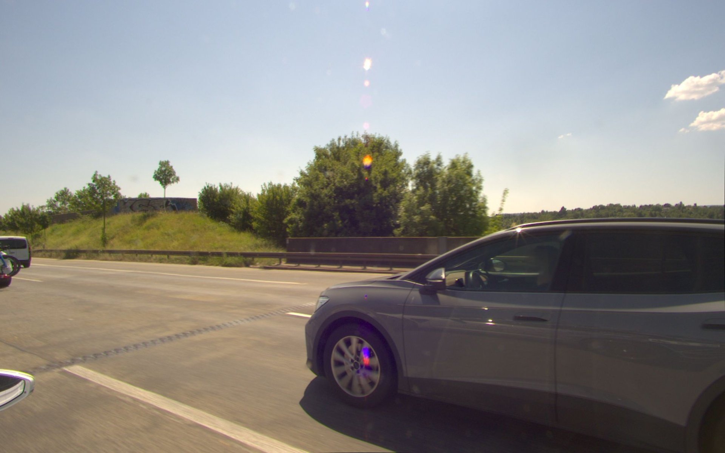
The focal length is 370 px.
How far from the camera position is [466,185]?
1961cm

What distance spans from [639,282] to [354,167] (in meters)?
21.8

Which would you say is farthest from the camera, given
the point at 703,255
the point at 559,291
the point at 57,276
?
the point at 57,276

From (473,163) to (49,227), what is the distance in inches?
2728

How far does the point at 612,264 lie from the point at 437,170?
1918cm

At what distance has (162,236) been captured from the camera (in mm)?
33273

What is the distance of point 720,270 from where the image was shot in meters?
2.15

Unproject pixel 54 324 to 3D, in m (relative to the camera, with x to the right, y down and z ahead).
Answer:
(-5.36, 1.53, 6.44)

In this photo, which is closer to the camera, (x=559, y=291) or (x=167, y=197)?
(x=559, y=291)

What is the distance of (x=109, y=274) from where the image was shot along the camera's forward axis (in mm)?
15694

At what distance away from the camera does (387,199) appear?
24765 mm

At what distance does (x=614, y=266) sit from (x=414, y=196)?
1790 centimetres

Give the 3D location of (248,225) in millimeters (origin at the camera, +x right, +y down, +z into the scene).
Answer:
(-12230, -857, 39650)

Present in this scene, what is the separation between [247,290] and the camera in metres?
10.4

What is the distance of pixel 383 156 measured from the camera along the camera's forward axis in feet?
79.2

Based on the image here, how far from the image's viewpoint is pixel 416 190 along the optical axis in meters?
20.8

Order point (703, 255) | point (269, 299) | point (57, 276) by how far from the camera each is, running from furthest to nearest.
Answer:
point (57, 276), point (269, 299), point (703, 255)

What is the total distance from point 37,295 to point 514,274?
12123 millimetres

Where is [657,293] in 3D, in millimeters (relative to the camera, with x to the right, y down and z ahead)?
(1790, 349, 2256)

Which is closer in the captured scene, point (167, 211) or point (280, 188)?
point (280, 188)

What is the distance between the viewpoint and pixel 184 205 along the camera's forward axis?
48.4m

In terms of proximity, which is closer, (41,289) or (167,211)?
(41,289)

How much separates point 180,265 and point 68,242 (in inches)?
1141
